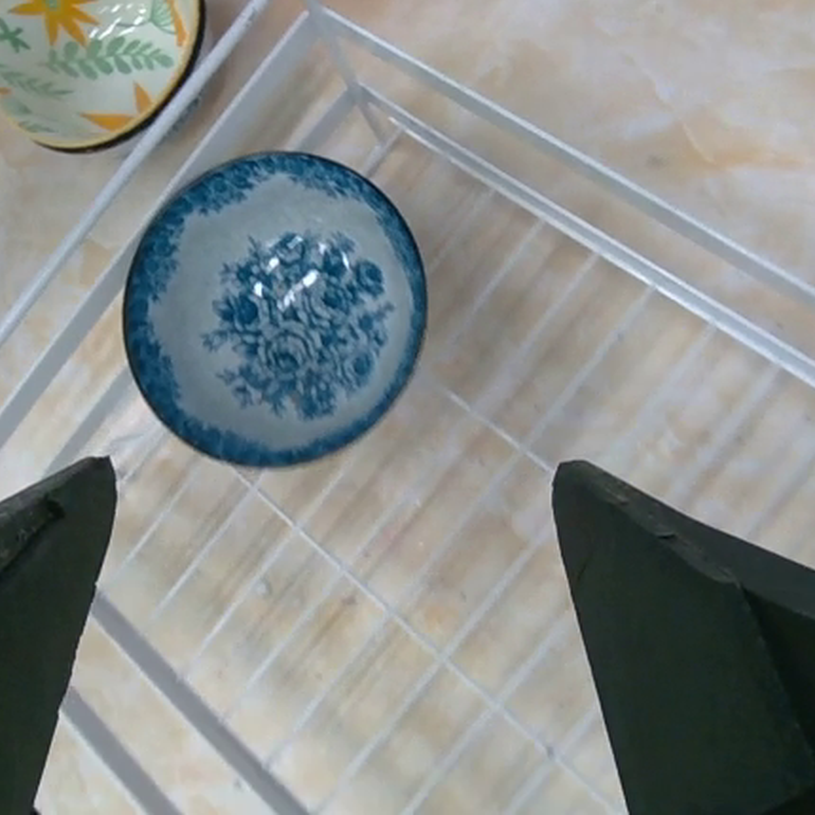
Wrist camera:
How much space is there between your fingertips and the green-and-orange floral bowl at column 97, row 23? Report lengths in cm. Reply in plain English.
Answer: 36.3cm.
